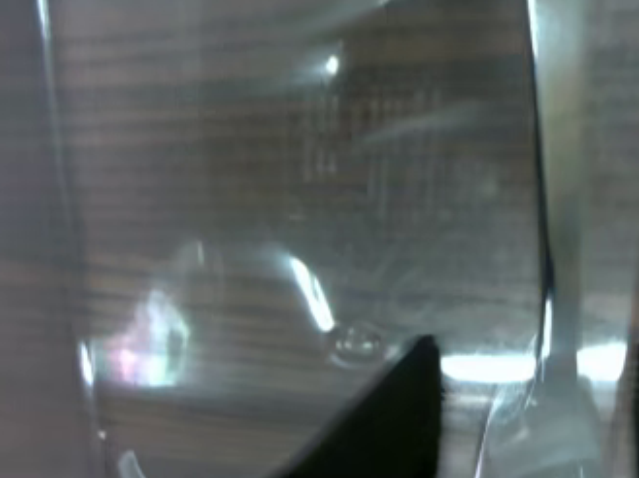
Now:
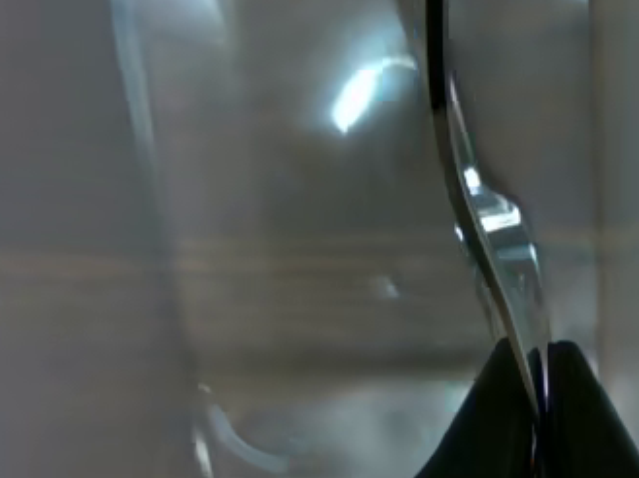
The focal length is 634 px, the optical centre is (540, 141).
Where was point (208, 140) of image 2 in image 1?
[147, 133]
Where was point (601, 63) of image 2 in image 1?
out of view
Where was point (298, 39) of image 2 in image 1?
[286, 17]
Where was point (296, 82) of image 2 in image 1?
[277, 74]
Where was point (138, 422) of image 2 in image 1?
[23, 463]
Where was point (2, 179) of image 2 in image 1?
out of view
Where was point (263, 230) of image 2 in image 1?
[211, 254]
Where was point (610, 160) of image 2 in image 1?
out of view
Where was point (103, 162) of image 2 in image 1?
out of view
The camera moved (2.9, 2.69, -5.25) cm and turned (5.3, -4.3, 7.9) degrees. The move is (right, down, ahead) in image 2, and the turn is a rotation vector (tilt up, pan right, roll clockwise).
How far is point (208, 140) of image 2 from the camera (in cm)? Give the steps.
Match in image 1: (147, 133)
Lens distortion: small
Without the rotation = (147, 133) rotated by (-5.3, 4.3, -7.9) degrees = (214, 240)
Disparity in y = 240 - 140 = 100 px
Pixels from centre = 240 - 141 = 99 px
Depth = (focal length * move down - pixels from centre * move ahead) / disparity = (634 * 2.69 - 99 * (-5.25)) / 100 = (1705.46 - (-519.75)) / 100 = 2225.21 / 100 = 22.3 cm
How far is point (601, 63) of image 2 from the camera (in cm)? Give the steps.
Match in image 1: out of view, so can't triangulate
Depth ~ 21.8 cm
